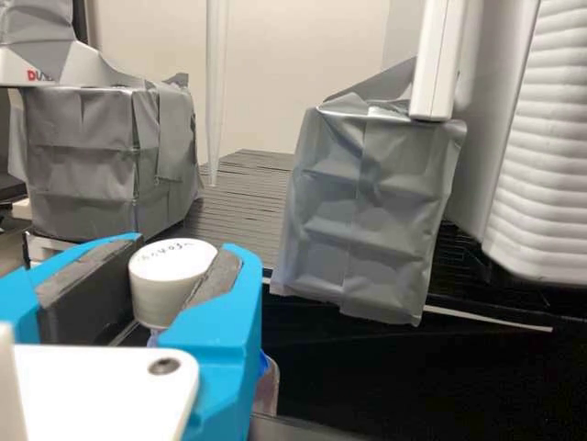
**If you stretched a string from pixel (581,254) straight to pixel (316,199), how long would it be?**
132 mm.

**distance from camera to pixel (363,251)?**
236 mm.

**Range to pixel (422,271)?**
231 mm.

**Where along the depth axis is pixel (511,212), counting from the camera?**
205 mm.

